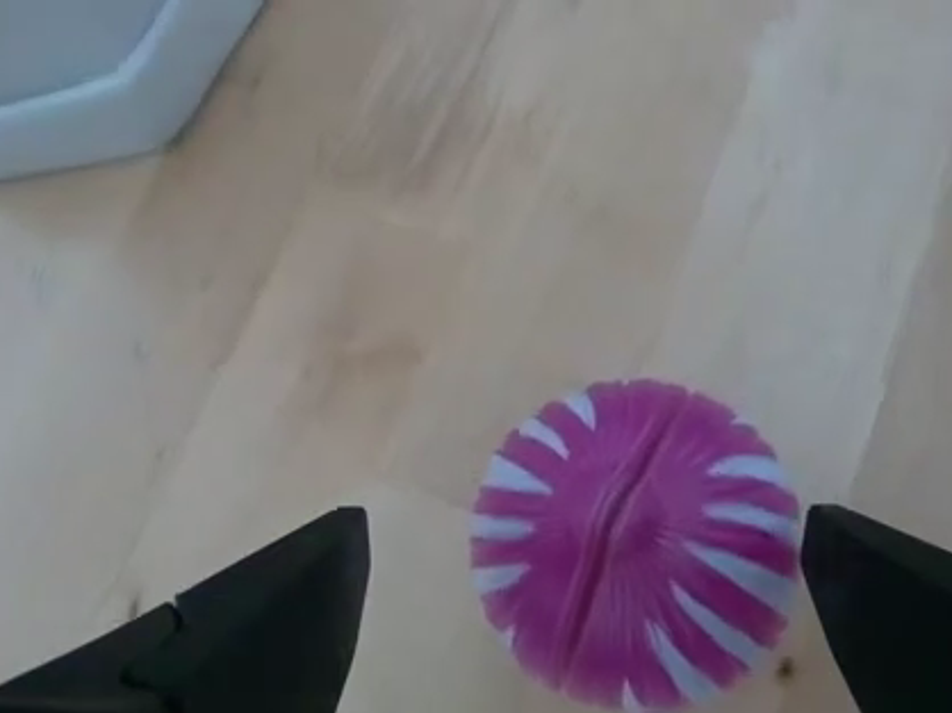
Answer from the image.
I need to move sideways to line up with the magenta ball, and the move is 0.006 m right.
